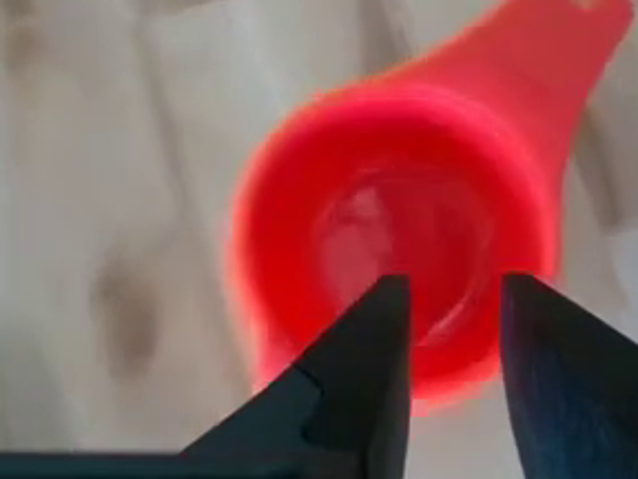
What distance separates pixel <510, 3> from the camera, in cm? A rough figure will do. 20 cm.
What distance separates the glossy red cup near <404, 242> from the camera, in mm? 213 mm.
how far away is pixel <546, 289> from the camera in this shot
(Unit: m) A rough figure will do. 0.10 m.
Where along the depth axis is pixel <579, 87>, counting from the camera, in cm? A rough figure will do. 19 cm.
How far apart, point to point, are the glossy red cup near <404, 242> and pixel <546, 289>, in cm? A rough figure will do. 12 cm.
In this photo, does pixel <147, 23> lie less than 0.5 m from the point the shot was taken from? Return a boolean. True
